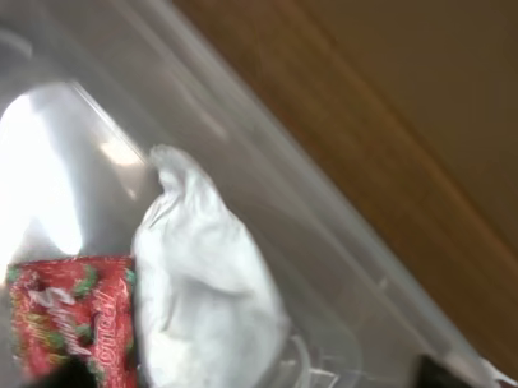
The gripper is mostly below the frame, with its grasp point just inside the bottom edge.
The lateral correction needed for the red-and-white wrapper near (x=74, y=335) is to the left.
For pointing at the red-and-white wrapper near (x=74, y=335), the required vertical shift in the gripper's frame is down.
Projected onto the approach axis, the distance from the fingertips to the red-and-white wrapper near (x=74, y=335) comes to 7.8 centimeters.
